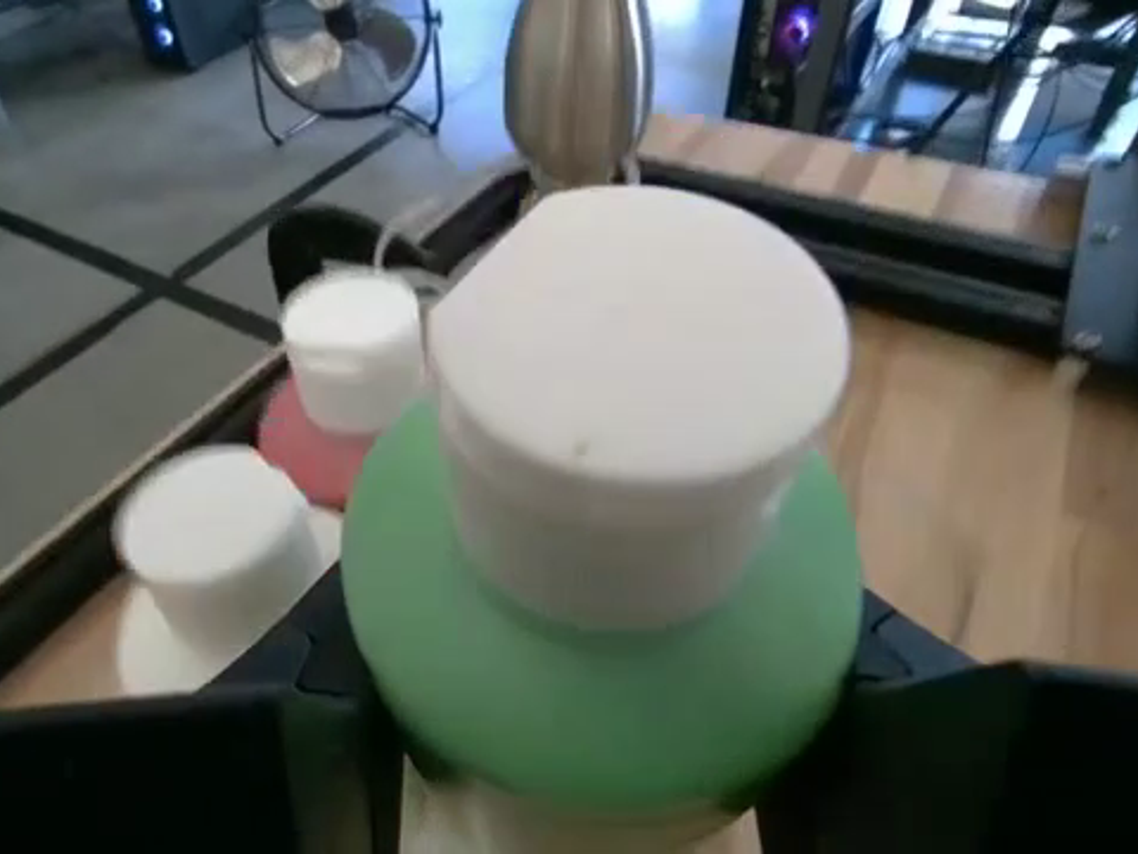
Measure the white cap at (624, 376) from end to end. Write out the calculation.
Real size ~ 3.6 cm
Opposite edges: (504, 590), (721, 204)
Size in pixels = sqrt((721 - 504)**2 + (590 - 204)**2) = 443 px
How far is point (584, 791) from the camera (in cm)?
6.5
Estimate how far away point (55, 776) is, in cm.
3.8
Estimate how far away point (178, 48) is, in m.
3.005
